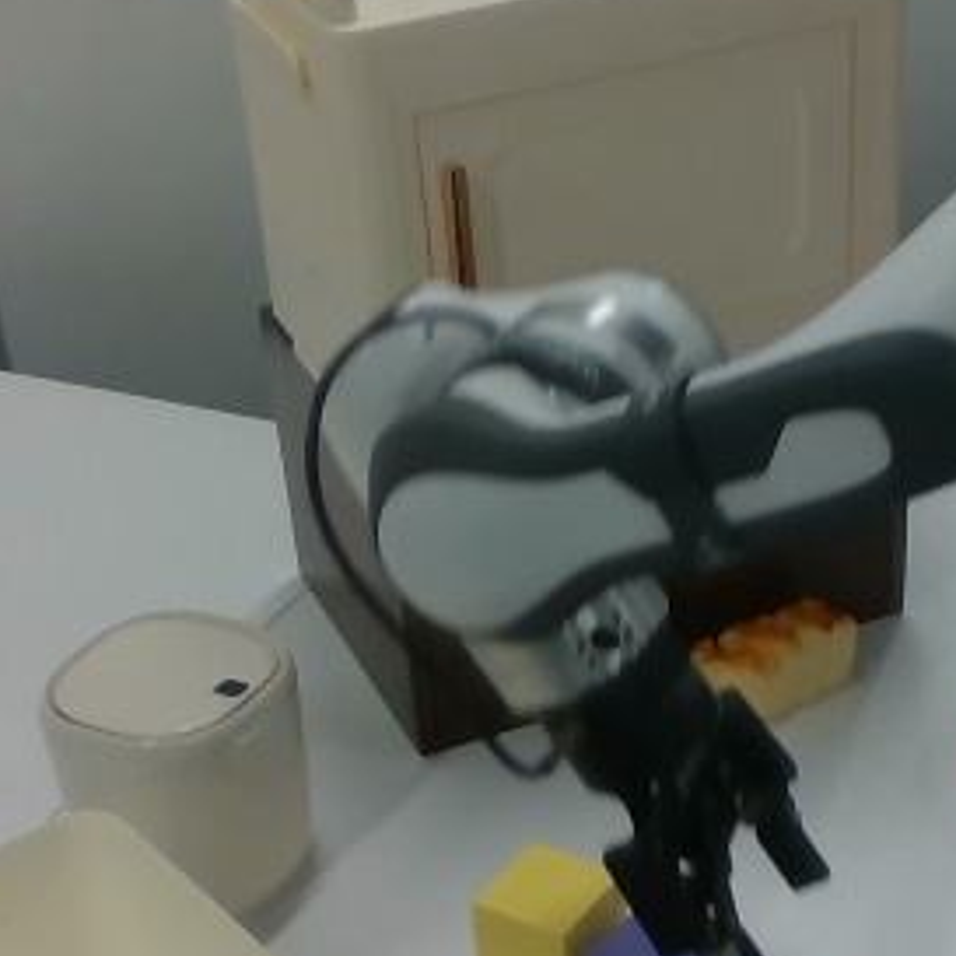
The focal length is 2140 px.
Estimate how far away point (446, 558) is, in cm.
78.9
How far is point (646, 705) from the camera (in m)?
0.935
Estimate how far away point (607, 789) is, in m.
0.954
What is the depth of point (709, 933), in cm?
92.8
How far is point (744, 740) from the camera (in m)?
1.030
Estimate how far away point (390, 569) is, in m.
0.813
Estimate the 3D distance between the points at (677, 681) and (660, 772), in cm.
4.1
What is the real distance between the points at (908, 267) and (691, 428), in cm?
9.0
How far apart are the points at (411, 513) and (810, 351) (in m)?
0.164
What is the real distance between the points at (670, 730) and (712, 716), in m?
0.024
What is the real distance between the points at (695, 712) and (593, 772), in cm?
5.3
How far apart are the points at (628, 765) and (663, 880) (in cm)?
5.4
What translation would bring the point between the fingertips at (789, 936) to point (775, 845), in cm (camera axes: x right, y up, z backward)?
-0.2, 3.9, -3.2
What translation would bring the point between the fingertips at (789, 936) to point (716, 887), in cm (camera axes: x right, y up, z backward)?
-4.0, 3.0, 5.5
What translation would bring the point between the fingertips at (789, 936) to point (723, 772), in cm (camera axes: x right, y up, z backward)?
-3.4, 7.9, 2.2
